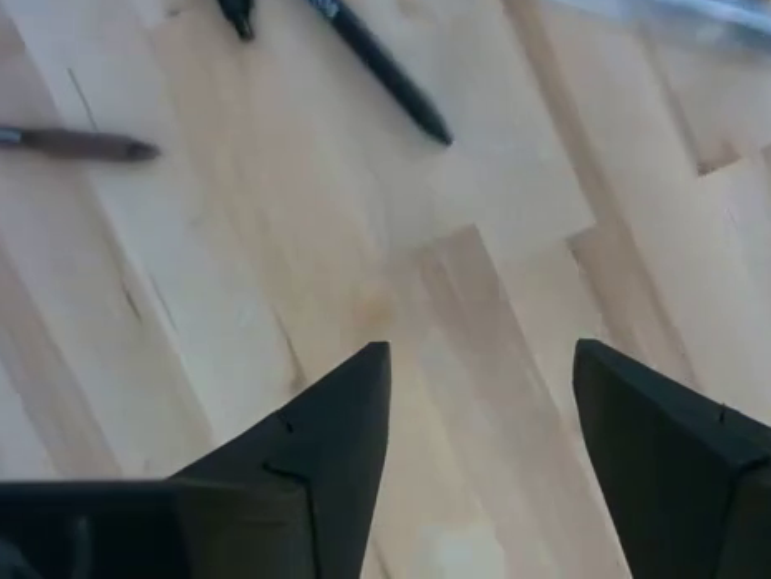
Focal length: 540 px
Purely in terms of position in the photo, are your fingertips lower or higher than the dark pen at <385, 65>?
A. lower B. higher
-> A. lower
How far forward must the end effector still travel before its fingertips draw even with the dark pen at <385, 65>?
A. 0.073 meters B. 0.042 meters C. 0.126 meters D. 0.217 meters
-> C. 0.126 meters
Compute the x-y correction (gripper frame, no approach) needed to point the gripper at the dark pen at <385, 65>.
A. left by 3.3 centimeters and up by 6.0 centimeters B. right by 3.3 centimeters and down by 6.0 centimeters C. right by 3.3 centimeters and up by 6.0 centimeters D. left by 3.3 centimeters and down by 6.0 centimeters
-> A. left by 3.3 centimeters and up by 6.0 centimeters
